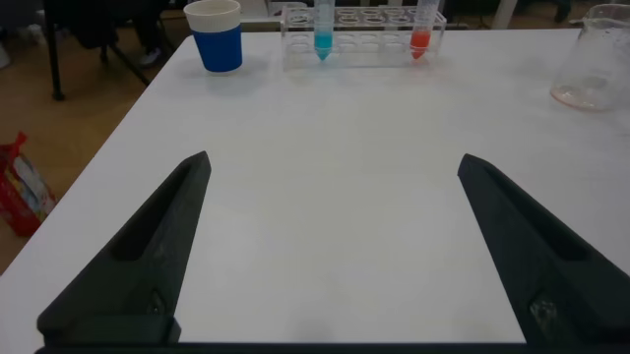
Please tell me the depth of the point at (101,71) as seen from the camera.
82.9 in.
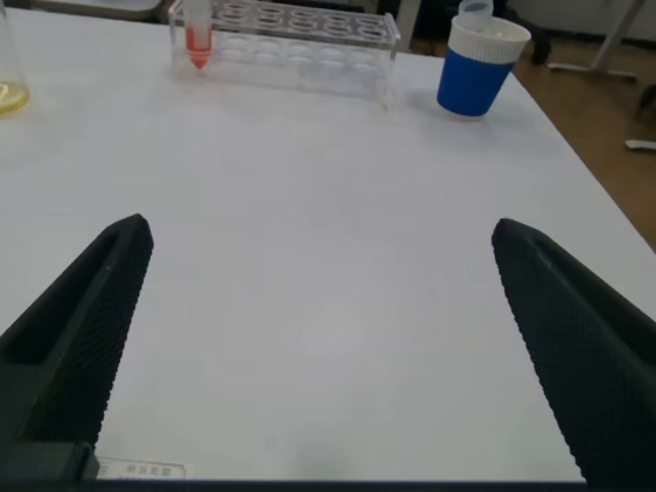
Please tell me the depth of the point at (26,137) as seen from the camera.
14.7 in.
